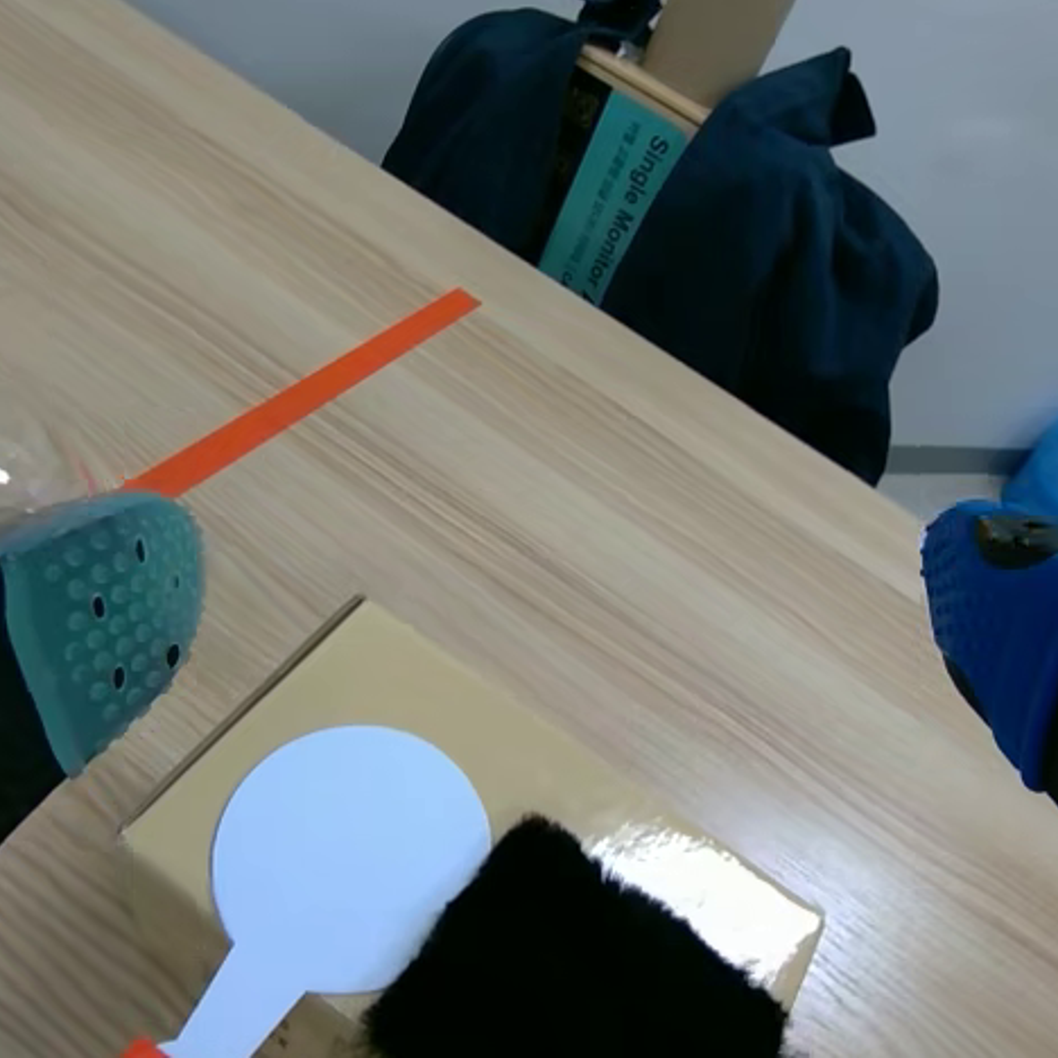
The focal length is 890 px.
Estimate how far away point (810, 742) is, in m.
0.434
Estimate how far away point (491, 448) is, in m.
0.486
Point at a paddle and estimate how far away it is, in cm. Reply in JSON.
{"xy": [349, 851], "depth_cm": 23.5}
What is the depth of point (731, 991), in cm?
23.8
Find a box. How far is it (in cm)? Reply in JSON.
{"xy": [358, 665], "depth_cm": 27.0}
